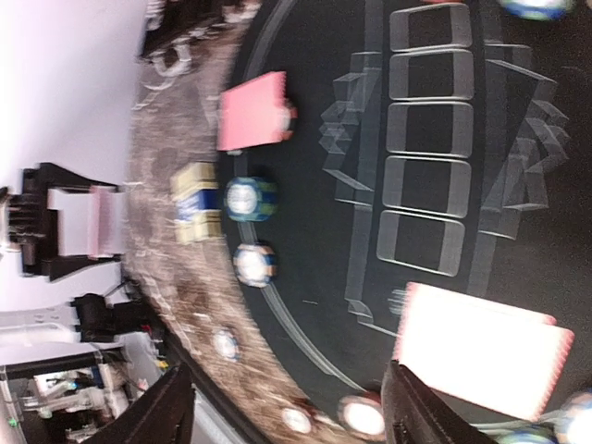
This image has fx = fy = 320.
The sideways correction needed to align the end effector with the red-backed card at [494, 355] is 122mm right.
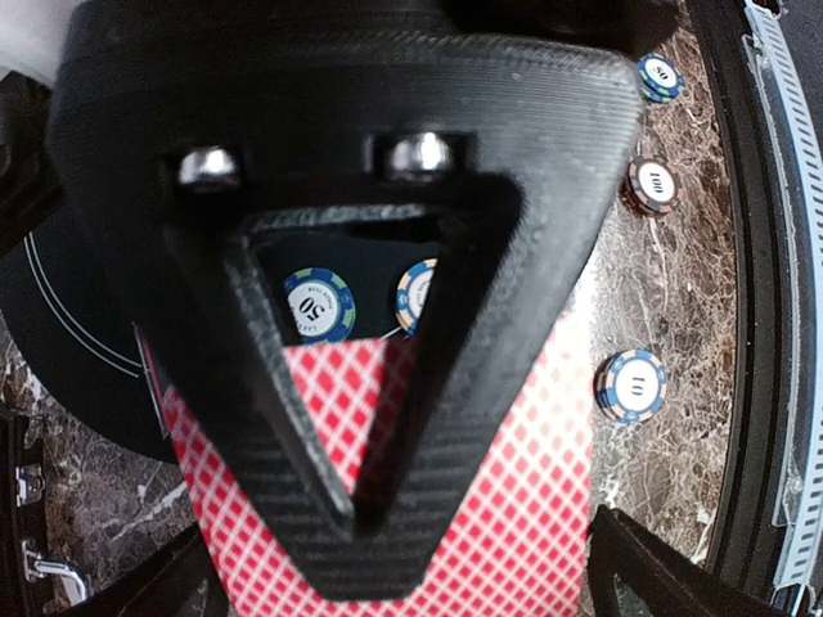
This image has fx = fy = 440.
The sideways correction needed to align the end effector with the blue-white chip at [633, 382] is 123mm right.
